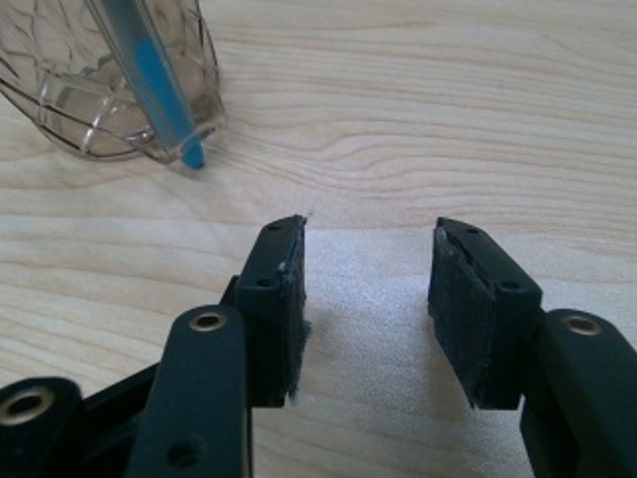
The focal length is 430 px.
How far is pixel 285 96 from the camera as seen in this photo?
6.50 inches

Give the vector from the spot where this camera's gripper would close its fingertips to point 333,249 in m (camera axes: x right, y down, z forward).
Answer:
(-0.008, -0.003, 0.015)

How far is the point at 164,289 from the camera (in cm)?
12.8

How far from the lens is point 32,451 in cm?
4.9

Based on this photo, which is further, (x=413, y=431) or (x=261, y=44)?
(x=261, y=44)

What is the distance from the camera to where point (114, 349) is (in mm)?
120

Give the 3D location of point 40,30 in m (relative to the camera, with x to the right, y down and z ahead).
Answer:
(-0.072, -0.054, 0.114)

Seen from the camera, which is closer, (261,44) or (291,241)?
(291,241)

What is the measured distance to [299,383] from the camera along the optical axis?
10.8 cm

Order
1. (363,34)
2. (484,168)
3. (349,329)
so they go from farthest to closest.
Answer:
(363,34)
(484,168)
(349,329)

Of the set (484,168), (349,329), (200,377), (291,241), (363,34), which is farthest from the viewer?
(363,34)

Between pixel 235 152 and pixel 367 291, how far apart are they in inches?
2.78

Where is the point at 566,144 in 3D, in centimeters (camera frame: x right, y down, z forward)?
(8.0, -3.1, 13.6)

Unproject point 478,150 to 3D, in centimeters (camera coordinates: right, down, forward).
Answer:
(5.3, -2.9, 14.0)

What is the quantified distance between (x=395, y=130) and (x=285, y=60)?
60 mm

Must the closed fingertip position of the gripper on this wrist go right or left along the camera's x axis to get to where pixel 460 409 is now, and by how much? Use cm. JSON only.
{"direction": "right", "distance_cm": 2.0}

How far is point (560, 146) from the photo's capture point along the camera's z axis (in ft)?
0.447

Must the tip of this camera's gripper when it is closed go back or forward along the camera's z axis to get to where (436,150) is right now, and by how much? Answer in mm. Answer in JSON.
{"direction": "forward", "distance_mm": 30}

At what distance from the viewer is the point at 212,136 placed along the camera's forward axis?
0.159 metres

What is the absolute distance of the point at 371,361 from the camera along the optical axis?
108 millimetres

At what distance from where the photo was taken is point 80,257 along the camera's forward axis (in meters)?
0.138

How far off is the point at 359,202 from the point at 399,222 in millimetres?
14

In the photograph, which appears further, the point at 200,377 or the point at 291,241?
the point at 291,241

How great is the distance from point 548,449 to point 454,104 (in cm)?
12.0

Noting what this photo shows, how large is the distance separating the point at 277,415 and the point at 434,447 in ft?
0.122

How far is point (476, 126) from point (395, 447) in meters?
0.105

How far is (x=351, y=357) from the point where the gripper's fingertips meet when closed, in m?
0.024
